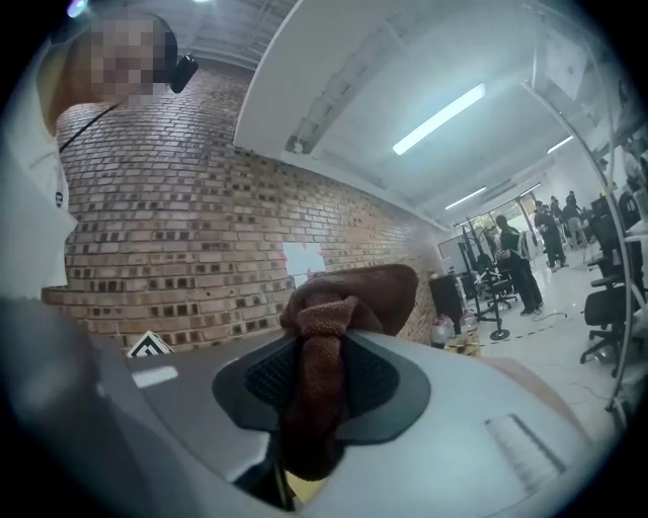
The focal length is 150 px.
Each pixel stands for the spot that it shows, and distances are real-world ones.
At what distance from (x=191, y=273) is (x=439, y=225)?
5.21 metres

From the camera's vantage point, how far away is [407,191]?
2886mm

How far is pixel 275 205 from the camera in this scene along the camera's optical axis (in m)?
1.02

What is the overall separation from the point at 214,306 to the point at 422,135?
2088 mm

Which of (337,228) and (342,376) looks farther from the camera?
(337,228)

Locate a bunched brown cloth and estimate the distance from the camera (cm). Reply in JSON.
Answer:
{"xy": [328, 333], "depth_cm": 9.3}

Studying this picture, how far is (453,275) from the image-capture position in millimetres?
1963

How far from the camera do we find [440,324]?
1.65 m

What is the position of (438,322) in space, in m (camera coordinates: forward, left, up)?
(1.697, -1.557, -0.942)

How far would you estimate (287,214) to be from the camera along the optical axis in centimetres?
105.3

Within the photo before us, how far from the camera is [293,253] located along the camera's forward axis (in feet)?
3.19

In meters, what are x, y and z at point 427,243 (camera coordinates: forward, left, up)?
(3.006, -2.280, 0.215)

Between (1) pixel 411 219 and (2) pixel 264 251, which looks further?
(1) pixel 411 219

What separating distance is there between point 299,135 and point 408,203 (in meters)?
2.76

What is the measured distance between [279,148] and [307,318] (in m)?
1.42

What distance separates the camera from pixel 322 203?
1.32 m

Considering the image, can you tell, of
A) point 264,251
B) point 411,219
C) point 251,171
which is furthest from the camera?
point 411,219

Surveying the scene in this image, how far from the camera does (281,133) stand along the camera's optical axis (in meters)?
0.98
